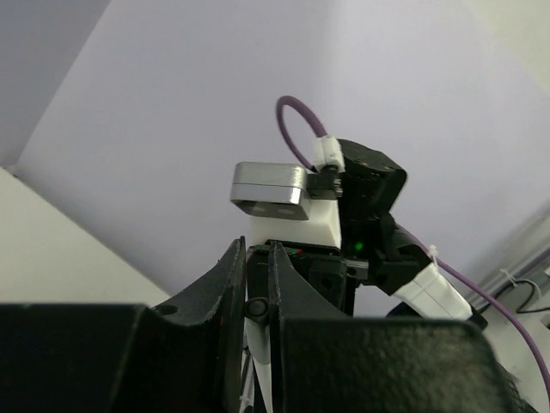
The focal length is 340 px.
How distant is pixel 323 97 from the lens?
69.5 cm

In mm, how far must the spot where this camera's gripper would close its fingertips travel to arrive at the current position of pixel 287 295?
63

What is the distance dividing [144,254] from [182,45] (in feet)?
1.583

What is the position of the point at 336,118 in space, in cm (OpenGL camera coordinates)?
(13.1, 19.0, -70.5)

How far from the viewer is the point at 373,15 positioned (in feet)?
2.119

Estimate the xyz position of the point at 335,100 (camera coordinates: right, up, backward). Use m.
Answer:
(0.128, 0.225, -0.695)

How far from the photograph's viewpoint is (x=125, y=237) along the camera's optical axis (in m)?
0.809

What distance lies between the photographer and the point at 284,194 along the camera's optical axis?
0.590 feet

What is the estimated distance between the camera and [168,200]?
2.550 ft

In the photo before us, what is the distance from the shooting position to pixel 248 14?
25.91 inches

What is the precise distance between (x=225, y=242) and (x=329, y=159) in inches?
24.82

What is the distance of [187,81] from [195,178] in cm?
20.7

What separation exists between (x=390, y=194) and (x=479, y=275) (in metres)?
0.657

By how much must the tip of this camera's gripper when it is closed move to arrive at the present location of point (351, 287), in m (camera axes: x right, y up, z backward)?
(0.056, -0.034, -0.069)

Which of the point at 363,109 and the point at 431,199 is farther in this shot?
the point at 431,199

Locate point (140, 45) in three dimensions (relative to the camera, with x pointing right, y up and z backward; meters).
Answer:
(-0.275, 0.337, -0.687)

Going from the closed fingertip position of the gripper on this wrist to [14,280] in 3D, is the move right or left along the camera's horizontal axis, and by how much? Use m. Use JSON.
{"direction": "left", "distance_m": 0.426}

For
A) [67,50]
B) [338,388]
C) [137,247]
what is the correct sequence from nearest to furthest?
[338,388] → [67,50] → [137,247]

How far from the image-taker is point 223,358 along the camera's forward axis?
0.078m

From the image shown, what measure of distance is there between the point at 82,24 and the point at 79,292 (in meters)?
0.519

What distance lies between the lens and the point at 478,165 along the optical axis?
0.715 metres

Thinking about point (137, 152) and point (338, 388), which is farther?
point (137, 152)

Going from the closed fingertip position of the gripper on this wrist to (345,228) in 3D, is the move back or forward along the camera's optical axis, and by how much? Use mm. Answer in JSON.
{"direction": "forward", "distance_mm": 140}

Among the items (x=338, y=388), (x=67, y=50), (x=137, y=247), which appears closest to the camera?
(x=338, y=388)

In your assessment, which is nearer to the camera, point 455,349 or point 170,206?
point 455,349

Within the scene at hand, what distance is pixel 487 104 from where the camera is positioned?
2.231 ft

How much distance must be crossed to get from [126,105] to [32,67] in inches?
6.78
